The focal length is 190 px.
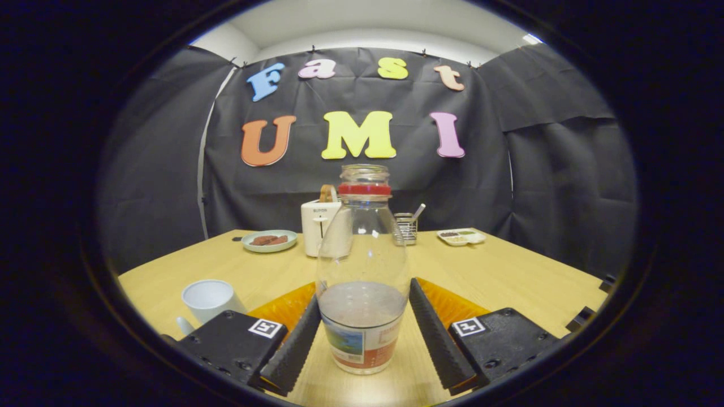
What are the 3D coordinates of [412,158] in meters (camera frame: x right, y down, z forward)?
(0.204, -0.271, 0.797)

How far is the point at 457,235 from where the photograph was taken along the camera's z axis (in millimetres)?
563

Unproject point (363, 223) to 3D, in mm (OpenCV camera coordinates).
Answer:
(-2, 8, 102)

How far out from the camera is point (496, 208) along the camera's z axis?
0.835 metres

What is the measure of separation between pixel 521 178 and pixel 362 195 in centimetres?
111.1

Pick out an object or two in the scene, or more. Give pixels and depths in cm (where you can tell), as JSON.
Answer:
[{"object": "white toaster", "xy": [319, 226], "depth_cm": 45.4}, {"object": "white cup", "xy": [208, 298]}, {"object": "clear glass bottle", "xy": [362, 265]}, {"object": "orange coaster", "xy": [452, 305]}, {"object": "white divided dish", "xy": [461, 237], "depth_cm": 54.4}, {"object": "utensil", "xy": [418, 212], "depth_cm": 53.1}]

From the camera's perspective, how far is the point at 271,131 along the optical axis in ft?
2.572

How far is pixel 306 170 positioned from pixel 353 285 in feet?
2.597

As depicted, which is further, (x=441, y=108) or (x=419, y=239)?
(x=441, y=108)

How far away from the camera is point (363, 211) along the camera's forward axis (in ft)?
0.343

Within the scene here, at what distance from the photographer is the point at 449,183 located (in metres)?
0.817

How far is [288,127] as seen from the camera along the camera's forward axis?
0.788m

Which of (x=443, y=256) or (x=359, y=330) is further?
(x=443, y=256)

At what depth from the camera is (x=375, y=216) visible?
0.104 meters

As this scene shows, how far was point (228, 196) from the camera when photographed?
0.779 meters

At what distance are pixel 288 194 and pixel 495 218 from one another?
1065 mm

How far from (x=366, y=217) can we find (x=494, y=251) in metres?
0.517
